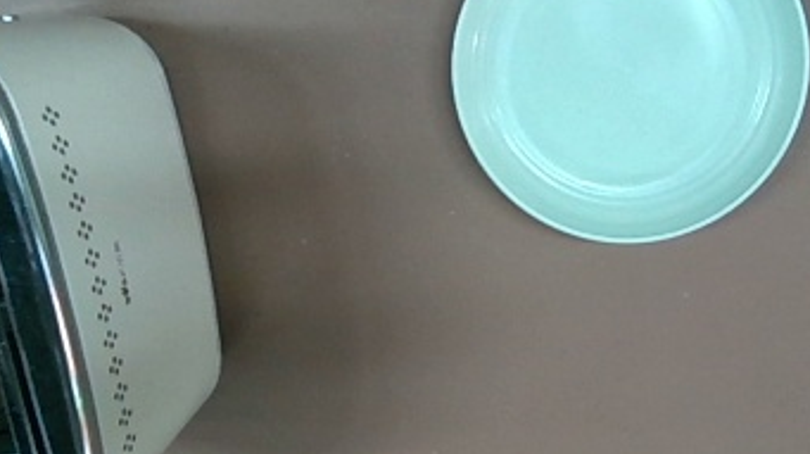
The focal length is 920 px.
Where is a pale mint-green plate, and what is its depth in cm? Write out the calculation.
Location: (630, 41)
Opposite edges: (452, 64), (808, 64)
Apparent size = 808 − 452 = 356 px
True size ≈ 20.1 cm
Distance = focal length × true size ÷ apparent size = 920 × 20.1 ÷ 356 = 51.9 cm
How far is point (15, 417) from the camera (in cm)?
40.3
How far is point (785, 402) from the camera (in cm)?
58.3
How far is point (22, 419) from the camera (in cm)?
40.3
